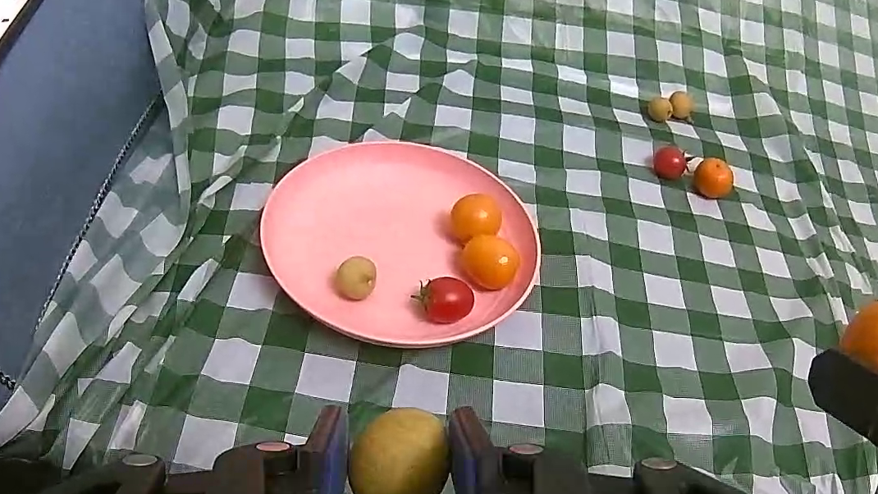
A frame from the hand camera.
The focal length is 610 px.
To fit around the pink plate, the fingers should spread 19.5 centimeters.
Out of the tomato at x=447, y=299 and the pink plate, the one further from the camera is the pink plate.
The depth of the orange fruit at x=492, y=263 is 40.8 centimeters.
